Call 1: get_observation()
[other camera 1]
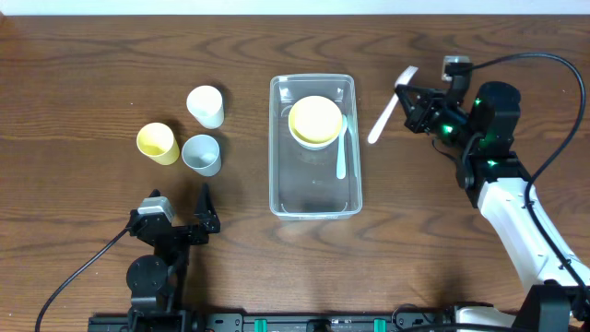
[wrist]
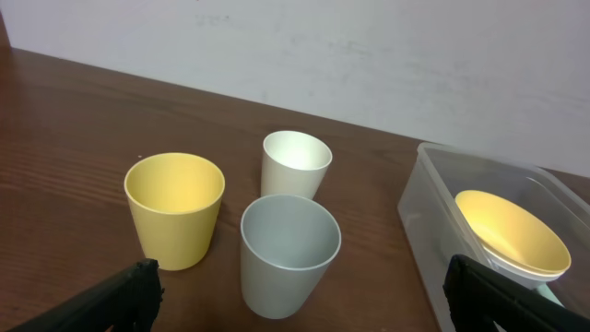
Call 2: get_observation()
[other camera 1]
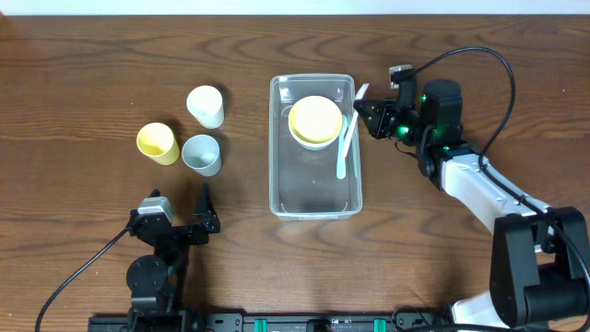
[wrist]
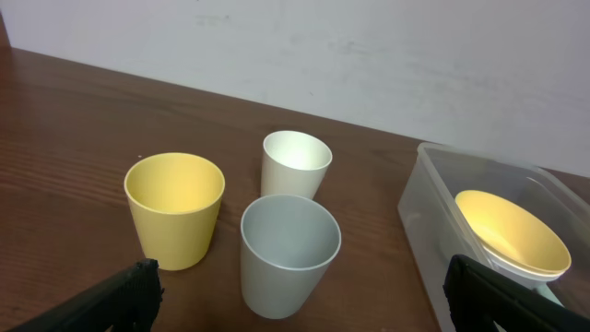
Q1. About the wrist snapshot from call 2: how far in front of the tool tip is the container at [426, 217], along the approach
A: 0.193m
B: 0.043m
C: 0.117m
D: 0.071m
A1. A

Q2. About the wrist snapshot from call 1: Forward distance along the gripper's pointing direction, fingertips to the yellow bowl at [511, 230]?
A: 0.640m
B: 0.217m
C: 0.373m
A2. B

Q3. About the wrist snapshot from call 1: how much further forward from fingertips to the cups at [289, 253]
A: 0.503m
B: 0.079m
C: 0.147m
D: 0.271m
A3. C

